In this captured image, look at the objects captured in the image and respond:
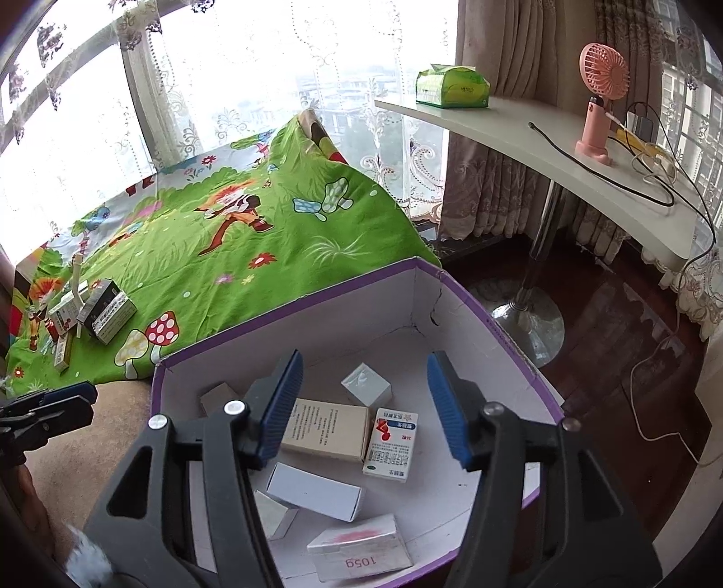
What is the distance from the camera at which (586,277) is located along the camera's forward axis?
3.413 ft

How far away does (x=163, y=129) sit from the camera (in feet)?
1.734

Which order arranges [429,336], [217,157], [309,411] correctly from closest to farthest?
[309,411]
[429,336]
[217,157]

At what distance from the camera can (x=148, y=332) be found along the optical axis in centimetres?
25.2

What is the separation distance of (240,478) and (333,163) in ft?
1.268

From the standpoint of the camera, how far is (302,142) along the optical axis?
0.426m

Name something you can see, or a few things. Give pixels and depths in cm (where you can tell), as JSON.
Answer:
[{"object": "pink fan", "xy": [601, 95]}, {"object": "beige carton", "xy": [328, 430], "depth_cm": 22.5}, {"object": "white shelf", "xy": [538, 149], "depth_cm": 28.8}]

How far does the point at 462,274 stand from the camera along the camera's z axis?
1086mm

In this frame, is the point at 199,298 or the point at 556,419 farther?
the point at 199,298

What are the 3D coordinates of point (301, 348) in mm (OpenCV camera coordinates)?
(-71, 73, 292)

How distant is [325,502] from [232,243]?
1.105ft

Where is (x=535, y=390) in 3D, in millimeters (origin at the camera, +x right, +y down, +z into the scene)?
(132, 85, 176)

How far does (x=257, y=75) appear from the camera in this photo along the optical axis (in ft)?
1.788

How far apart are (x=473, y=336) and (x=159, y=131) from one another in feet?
2.841

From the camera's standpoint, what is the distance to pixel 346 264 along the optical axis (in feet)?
0.954

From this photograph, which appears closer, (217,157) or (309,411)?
(309,411)

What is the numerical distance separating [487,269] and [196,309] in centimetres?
107.9

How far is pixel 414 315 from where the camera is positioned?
13.50 inches
